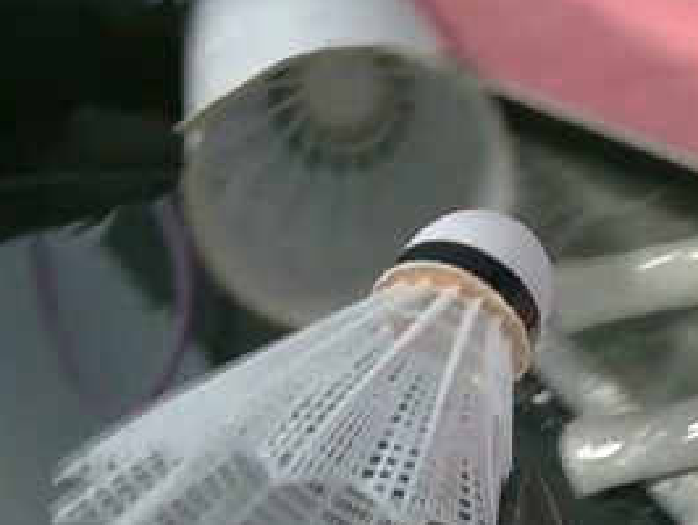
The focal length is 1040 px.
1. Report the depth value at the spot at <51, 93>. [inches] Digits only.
12.7
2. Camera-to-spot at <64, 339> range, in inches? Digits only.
24.1
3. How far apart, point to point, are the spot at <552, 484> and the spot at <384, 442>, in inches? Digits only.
12.0
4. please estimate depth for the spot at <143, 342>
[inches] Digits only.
22.6
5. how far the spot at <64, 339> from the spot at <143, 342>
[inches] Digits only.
2.4
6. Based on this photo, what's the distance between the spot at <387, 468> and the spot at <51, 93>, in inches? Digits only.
8.8
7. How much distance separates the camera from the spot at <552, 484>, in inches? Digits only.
16.5
